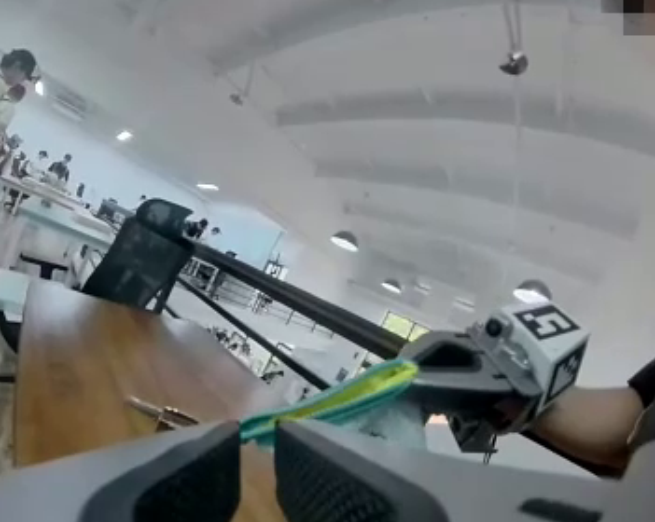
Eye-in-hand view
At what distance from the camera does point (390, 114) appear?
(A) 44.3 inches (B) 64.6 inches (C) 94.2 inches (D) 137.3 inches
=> D
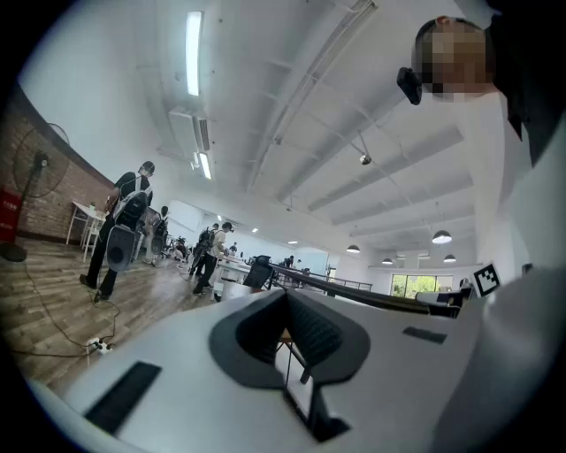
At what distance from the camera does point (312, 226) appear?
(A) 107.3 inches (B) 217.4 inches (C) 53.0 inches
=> B
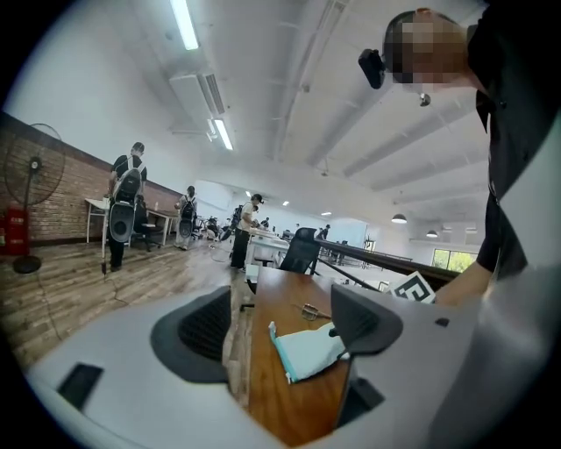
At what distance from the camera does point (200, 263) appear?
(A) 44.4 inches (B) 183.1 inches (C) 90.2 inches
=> C
